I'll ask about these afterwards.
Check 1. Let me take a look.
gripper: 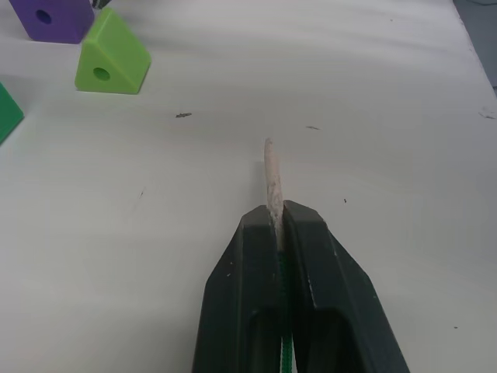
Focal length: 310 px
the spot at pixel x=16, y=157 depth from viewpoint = 12 centimeters
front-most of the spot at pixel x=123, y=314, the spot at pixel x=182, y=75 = the spot at pixel x=123, y=314
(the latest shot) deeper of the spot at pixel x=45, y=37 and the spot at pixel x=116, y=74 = the spot at pixel x=45, y=37
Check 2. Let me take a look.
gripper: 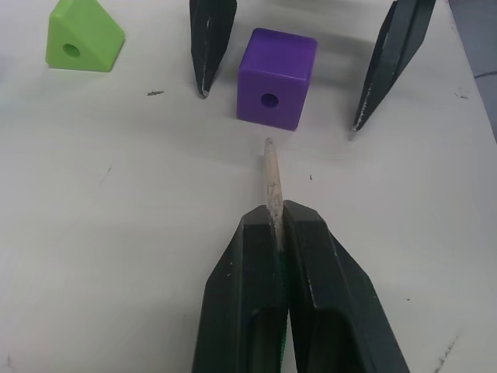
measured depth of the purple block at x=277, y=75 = 11 centimeters
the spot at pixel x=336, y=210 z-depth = 11 centimeters
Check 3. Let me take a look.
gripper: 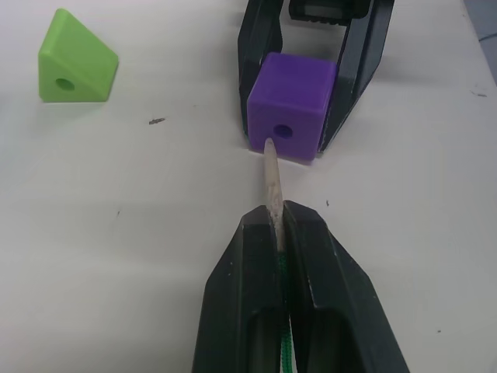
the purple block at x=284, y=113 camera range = 11 centimeters
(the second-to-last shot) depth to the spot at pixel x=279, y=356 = 6 centimeters
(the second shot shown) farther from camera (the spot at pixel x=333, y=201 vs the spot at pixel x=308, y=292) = the spot at pixel x=333, y=201
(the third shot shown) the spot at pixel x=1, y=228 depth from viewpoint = 11 centimeters
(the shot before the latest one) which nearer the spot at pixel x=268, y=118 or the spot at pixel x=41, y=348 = the spot at pixel x=41, y=348
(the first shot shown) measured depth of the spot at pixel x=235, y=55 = 17 centimeters
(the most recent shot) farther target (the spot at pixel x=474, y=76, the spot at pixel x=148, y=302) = the spot at pixel x=474, y=76
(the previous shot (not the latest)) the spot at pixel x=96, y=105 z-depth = 14 centimeters
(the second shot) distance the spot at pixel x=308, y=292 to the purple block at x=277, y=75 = 8 centimeters
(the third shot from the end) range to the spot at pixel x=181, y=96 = 15 centimeters
